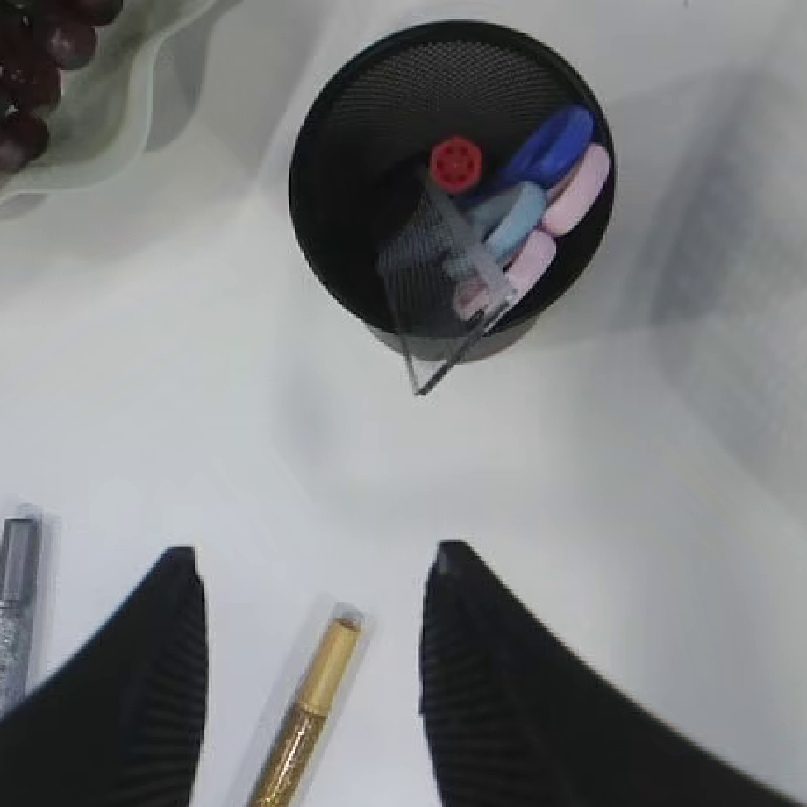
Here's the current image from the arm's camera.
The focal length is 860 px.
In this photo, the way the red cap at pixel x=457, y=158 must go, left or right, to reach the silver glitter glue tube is left.
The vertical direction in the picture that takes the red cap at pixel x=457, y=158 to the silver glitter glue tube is down.
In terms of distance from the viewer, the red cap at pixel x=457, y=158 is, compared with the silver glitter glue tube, closer.
